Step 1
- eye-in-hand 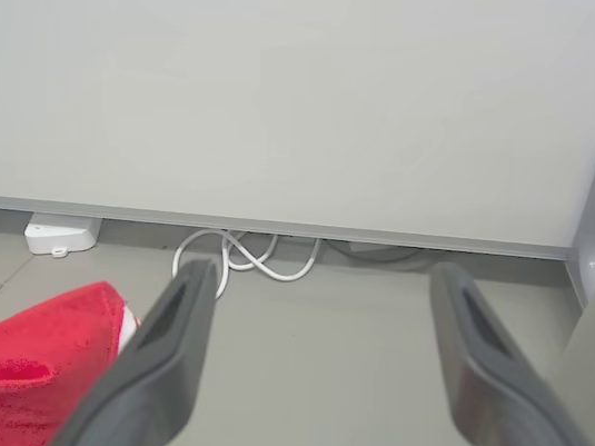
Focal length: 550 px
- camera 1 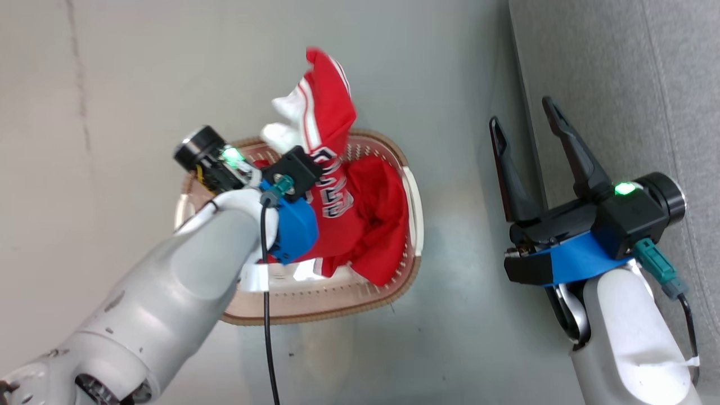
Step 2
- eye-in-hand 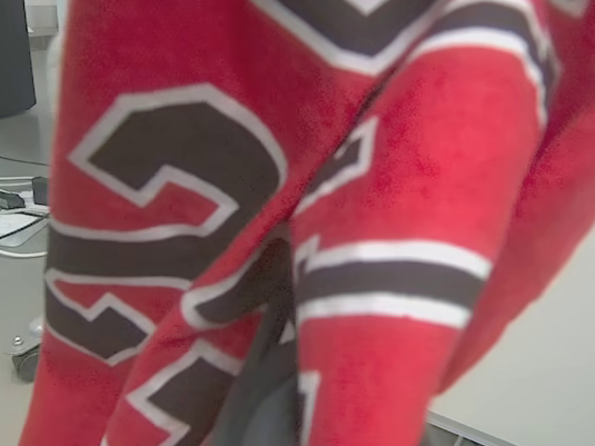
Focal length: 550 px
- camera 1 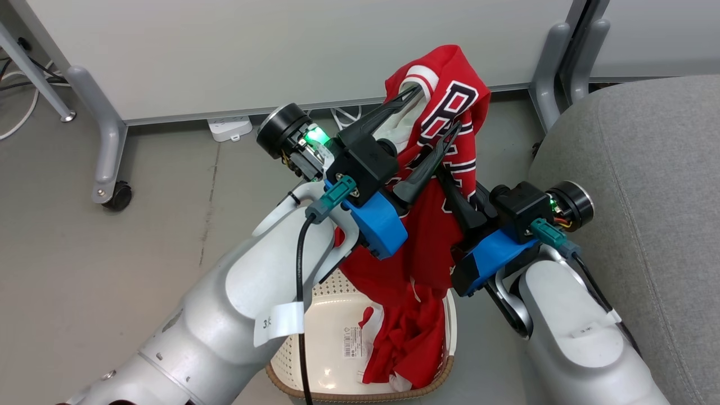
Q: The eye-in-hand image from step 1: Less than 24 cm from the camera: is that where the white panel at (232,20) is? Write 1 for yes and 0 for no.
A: 0
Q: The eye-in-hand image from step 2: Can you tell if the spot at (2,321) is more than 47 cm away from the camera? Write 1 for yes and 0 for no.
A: 1
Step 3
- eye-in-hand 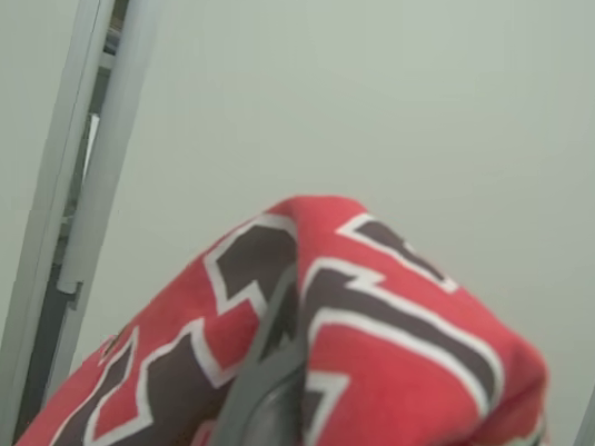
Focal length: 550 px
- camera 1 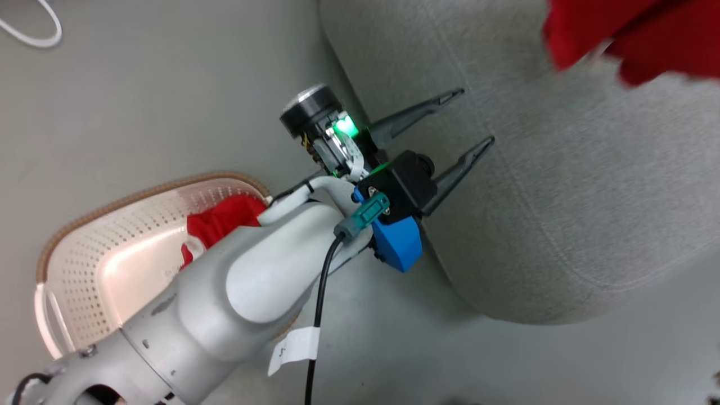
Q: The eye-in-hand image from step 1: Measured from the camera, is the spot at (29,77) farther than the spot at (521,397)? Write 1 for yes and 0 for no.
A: 1
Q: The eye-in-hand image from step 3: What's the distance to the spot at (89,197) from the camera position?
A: The depth is 60.6 cm.
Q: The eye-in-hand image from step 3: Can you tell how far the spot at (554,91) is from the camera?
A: 88.2 cm, roughly.
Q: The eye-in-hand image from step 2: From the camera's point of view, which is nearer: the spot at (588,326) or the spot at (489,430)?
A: Pretty sure it's the spot at (588,326).
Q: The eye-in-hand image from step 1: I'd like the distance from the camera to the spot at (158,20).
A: Depth: 58.9 cm.
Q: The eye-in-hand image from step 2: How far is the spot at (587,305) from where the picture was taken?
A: Depth: 56.5 cm.
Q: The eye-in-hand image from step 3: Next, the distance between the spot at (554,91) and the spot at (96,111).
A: It comes to 70.4 cm.
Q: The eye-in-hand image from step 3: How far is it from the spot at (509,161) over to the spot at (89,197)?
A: Looks like 63.3 cm.
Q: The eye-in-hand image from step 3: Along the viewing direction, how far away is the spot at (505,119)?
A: I'd say 84.7 cm.
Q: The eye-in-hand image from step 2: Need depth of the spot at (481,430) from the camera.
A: It's about 68.5 cm away.
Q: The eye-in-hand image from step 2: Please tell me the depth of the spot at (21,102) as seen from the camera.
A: 206.5 cm or so.
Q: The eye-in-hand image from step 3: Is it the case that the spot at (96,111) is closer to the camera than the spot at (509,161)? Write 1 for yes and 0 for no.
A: 1
